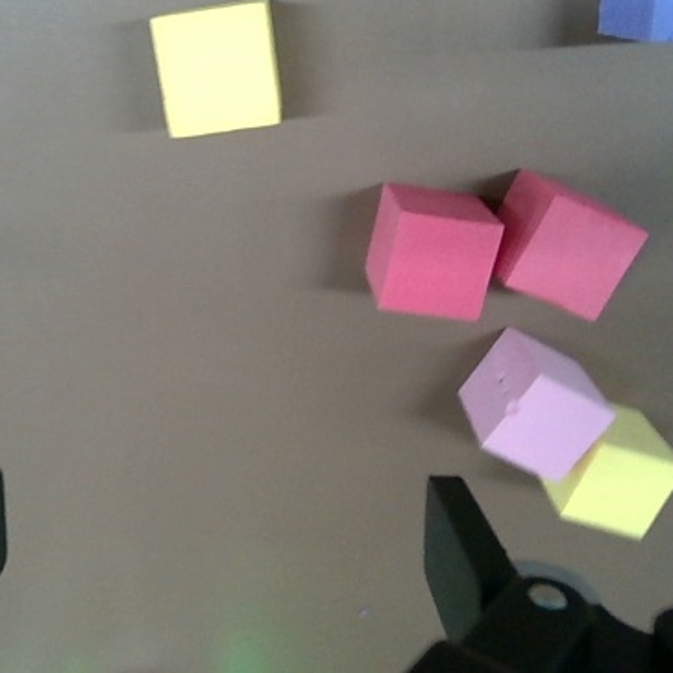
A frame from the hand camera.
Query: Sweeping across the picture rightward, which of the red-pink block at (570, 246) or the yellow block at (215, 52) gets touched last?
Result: The red-pink block.
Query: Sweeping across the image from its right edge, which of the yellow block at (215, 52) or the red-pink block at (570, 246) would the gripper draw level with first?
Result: The red-pink block.
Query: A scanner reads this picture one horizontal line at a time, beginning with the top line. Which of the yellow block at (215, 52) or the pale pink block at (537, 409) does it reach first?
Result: The yellow block.
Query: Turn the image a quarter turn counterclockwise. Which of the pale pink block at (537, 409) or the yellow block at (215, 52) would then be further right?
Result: The pale pink block.
